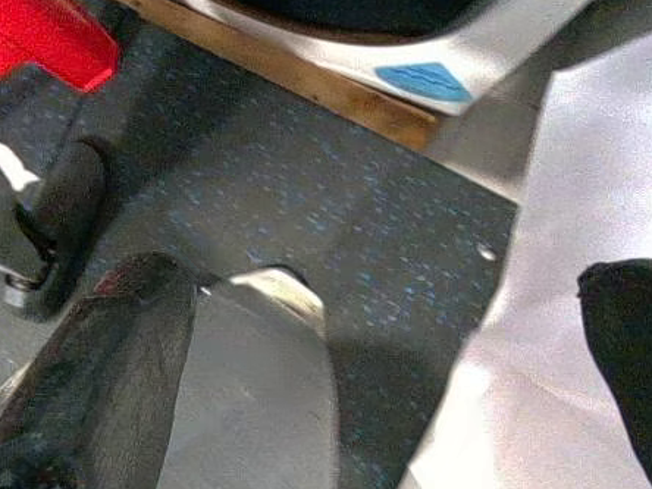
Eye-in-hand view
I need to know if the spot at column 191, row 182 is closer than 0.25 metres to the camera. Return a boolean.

False

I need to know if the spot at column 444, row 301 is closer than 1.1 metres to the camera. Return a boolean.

True

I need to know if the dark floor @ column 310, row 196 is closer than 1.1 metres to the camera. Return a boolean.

True

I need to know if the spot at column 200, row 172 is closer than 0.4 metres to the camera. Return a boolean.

False

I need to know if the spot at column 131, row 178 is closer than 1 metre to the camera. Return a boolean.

True

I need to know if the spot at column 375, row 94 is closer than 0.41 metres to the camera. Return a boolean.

False

